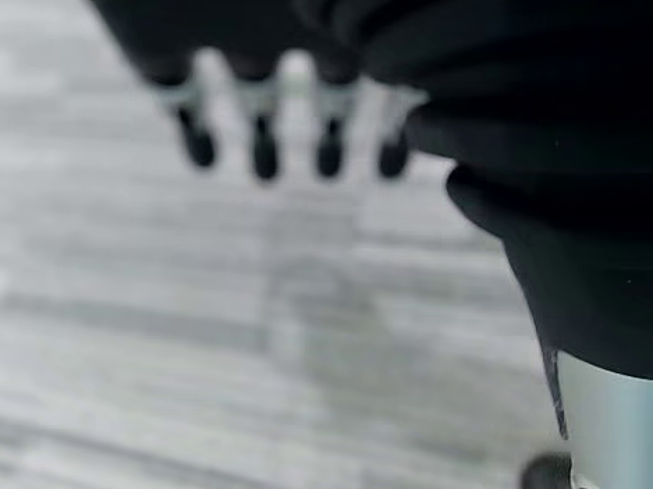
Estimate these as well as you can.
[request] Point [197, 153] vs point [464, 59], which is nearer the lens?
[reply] Point [464, 59].
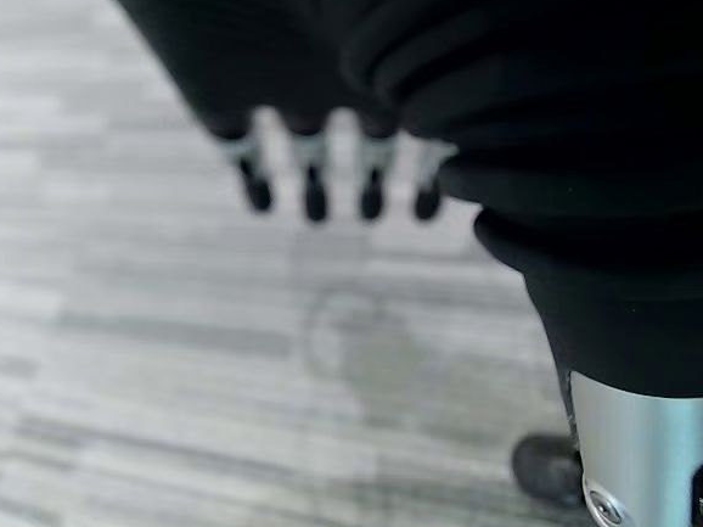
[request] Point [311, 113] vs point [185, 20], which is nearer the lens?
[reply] Point [185, 20].
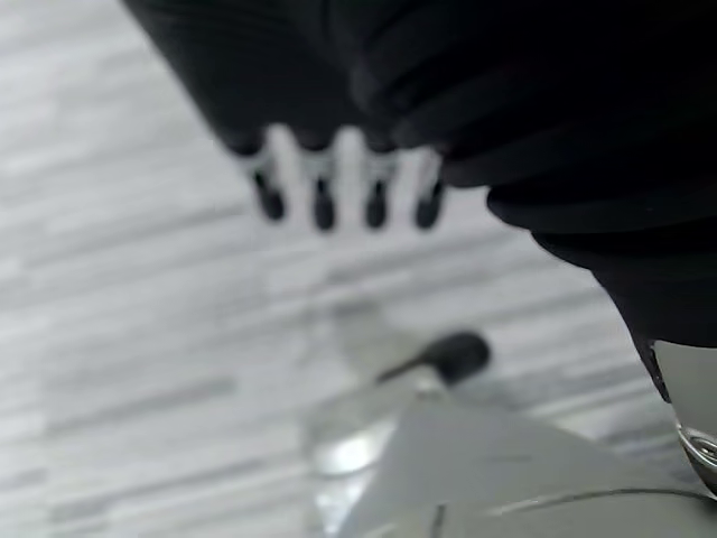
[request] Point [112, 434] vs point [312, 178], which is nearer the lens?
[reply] Point [312, 178].
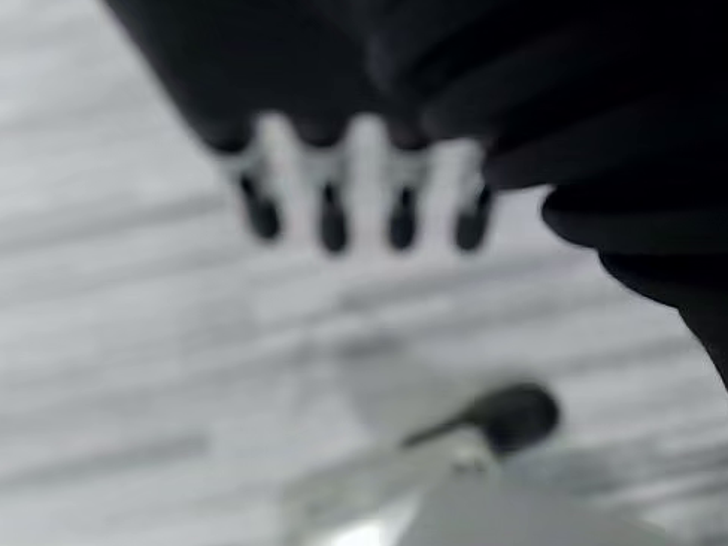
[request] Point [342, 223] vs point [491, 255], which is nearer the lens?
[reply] Point [342, 223].
